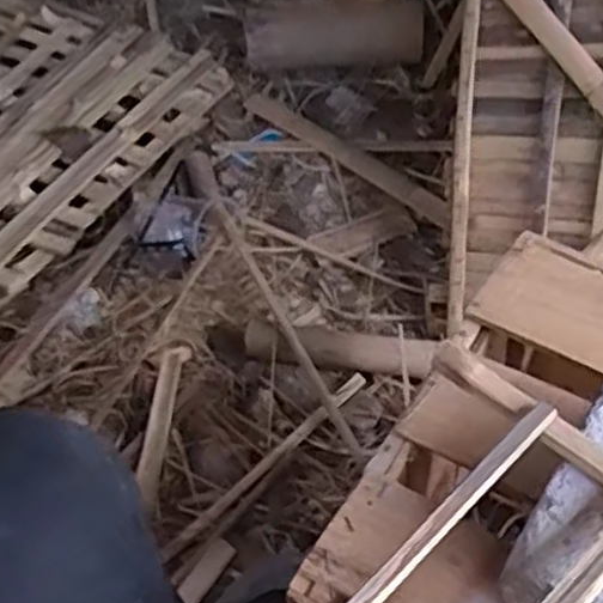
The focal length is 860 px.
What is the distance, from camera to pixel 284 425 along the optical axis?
1.015 meters

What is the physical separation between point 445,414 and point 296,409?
16.50 inches

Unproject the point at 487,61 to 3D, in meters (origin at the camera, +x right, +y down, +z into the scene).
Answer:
(0.221, -0.274, 1.058)

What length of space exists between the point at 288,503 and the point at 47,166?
23.62 inches

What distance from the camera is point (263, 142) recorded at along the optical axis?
4.290 ft

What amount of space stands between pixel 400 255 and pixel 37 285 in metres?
0.477

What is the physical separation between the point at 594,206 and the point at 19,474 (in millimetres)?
769

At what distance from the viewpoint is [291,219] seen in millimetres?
1230

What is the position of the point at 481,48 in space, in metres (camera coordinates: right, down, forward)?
(0.214, -0.289, 1.061)

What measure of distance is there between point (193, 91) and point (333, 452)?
625mm

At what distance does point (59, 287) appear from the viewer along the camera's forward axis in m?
1.153

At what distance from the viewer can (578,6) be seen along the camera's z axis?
1.010 metres

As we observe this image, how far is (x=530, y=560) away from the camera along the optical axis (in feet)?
1.497

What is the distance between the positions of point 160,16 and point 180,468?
2.803ft

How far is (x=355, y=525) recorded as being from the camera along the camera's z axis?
1.886 feet

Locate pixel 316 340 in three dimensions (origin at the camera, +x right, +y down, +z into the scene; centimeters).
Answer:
(2.0, 5.2, 107.9)

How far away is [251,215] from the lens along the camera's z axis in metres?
1.248

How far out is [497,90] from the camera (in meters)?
1.052
